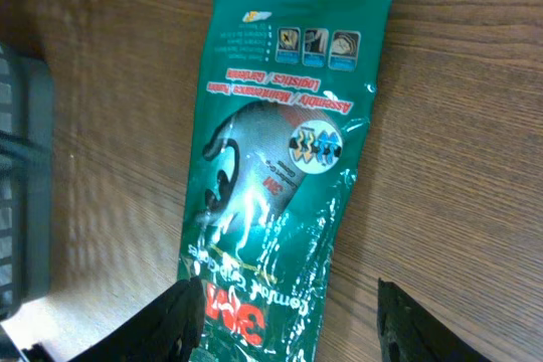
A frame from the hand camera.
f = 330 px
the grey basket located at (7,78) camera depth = 349 mm.
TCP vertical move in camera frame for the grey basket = Up.
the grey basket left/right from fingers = Left by 299 mm.
